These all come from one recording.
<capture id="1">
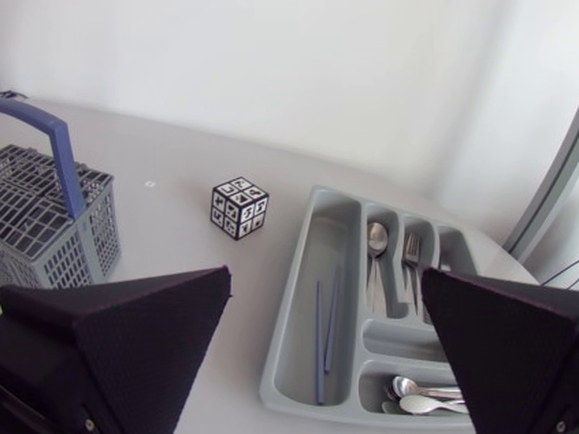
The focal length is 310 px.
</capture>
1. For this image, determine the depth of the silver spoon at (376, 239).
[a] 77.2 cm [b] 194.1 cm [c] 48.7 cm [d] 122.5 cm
[c] 48.7 cm
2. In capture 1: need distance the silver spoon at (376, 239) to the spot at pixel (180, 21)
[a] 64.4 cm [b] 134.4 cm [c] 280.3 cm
[a] 64.4 cm
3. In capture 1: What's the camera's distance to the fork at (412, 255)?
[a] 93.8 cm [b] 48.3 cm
[b] 48.3 cm
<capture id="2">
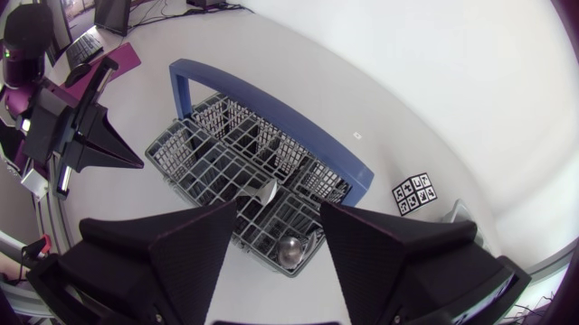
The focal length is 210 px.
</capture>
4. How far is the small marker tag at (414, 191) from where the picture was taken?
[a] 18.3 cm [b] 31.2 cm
[b] 31.2 cm
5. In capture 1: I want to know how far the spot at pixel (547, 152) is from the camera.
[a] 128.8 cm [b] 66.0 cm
[b] 66.0 cm
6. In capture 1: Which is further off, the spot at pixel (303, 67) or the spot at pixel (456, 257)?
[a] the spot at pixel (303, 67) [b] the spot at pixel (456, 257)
[a] the spot at pixel (303, 67)
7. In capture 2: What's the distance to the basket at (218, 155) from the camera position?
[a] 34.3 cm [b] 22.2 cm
[b] 22.2 cm
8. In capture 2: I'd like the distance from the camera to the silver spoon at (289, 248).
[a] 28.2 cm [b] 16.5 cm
[b] 16.5 cm
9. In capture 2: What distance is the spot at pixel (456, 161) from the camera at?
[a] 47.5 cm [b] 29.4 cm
[a] 47.5 cm
